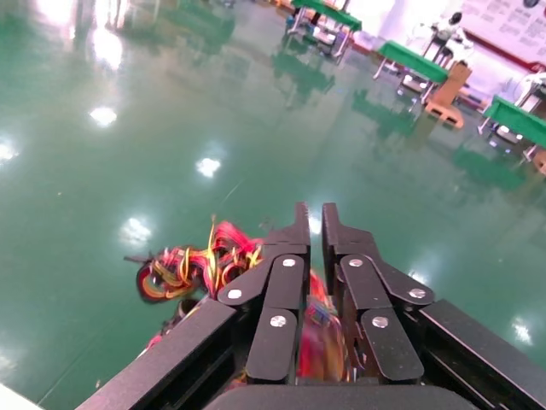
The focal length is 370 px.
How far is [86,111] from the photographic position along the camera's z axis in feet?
7.04

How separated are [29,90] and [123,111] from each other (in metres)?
0.48

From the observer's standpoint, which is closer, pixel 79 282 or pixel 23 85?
pixel 79 282

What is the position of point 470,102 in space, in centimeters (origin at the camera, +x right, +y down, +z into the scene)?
(335.7, -173.2, 614.0)

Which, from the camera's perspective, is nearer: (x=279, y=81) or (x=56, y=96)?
(x=56, y=96)

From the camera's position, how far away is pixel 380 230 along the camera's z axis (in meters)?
2.33

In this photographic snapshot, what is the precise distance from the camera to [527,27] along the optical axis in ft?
19.38

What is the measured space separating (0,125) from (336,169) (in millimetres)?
1987

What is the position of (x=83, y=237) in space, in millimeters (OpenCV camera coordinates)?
(-744, 126, 1495)

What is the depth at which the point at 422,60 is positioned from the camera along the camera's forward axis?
5.33m

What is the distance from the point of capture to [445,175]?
11.292 feet

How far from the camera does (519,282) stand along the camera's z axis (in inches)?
96.07

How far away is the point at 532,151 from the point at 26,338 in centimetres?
623.0

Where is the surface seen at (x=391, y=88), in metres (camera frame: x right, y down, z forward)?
(1.728, -1.698, 5.351)

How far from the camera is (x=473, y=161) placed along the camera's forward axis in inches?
160.92

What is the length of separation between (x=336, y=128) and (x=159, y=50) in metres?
1.65

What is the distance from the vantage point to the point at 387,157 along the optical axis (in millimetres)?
3268

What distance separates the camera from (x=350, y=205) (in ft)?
7.93

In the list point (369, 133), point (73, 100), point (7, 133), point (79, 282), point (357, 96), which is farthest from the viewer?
point (357, 96)

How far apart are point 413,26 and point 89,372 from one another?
684.4cm

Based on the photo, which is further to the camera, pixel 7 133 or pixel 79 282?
pixel 7 133

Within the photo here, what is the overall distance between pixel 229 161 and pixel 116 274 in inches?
41.78

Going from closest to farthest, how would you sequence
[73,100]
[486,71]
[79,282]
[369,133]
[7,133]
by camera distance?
[79,282], [7,133], [73,100], [369,133], [486,71]
